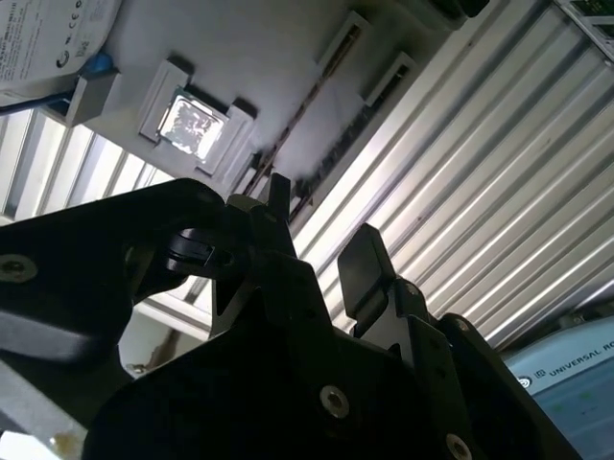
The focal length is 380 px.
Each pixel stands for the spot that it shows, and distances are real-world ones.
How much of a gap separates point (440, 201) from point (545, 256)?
0.357ft

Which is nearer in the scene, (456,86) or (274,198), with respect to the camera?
(274,198)

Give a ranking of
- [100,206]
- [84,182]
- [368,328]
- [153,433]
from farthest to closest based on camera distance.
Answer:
[84,182], [368,328], [100,206], [153,433]

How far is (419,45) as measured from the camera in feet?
0.767

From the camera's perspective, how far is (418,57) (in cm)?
23.8

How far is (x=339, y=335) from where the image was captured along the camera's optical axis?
0.279 feet

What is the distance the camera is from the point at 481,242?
310 mm

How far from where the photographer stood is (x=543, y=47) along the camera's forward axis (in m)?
0.238

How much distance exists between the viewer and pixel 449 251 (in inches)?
12.40

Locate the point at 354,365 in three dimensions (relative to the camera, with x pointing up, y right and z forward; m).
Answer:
(-0.029, 0.010, 0.080)

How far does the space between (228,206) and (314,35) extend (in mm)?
164

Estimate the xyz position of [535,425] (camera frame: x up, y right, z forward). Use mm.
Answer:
(-43, 50, 81)

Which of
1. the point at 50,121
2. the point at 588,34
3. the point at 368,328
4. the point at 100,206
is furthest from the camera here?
the point at 50,121

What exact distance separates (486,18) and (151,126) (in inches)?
8.77

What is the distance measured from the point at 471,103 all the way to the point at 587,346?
0.237m

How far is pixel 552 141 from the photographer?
0.878ft

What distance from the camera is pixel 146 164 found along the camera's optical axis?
10.98 inches

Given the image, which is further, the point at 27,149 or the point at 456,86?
the point at 27,149

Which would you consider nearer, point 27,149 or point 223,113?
point 223,113

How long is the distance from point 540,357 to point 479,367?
0.972 feet

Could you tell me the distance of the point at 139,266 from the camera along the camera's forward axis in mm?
83

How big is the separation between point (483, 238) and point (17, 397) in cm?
31.3

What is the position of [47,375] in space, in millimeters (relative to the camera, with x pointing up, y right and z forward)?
(-24, -42, 61)
